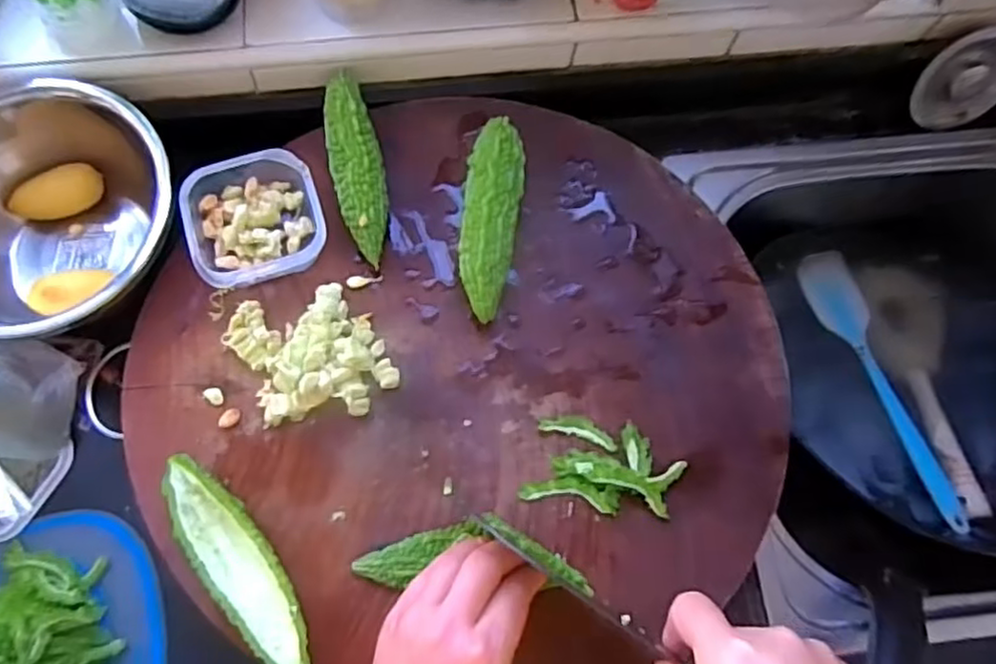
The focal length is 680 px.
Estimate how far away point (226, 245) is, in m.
0.464
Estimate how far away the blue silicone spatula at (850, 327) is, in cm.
61.3
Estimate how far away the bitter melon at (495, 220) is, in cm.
47.5
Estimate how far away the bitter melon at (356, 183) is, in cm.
48.9
